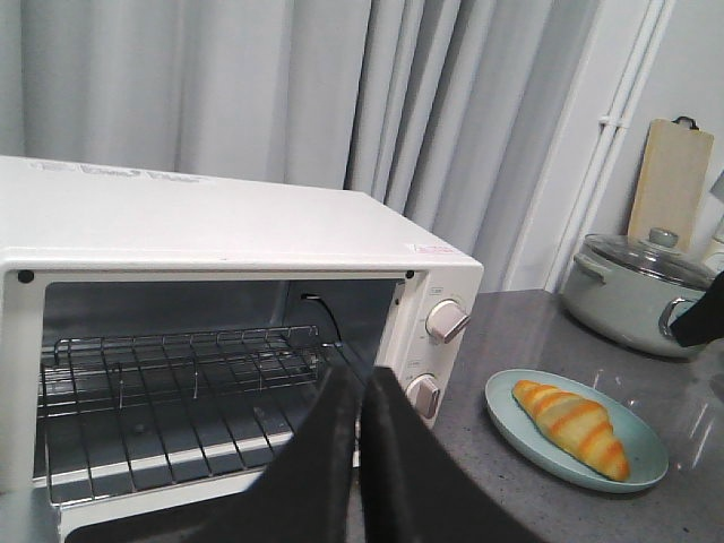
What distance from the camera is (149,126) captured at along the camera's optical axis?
601 mm

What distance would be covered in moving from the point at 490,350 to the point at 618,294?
0.867ft

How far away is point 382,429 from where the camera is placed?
87mm

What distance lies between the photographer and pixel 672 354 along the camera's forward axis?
3.027 ft

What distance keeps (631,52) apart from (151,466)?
100.9 centimetres

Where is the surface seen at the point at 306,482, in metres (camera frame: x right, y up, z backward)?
(-0.007, -0.030, -0.072)

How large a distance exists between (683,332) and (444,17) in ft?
1.579

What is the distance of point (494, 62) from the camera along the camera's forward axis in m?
0.836

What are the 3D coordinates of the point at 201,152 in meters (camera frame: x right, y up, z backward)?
(-0.185, 0.111, -0.643)

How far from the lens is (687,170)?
48.41 inches

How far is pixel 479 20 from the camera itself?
76.9 cm

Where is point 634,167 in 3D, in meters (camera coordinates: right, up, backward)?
(0.556, 0.166, -1.153)

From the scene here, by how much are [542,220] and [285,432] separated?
744mm

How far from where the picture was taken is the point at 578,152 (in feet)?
3.404

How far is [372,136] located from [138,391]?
42.2 cm

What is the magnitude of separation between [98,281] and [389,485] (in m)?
0.290

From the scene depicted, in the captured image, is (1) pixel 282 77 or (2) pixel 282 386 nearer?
(2) pixel 282 386

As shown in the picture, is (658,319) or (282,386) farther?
(658,319)

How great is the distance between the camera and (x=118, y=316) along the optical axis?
0.502m

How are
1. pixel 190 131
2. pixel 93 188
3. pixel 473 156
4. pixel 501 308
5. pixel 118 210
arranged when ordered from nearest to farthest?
1. pixel 118 210
2. pixel 93 188
3. pixel 190 131
4. pixel 473 156
5. pixel 501 308

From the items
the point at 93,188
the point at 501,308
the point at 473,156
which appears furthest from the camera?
the point at 501,308

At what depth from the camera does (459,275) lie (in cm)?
46.8

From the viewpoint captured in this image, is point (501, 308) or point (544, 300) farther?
point (544, 300)
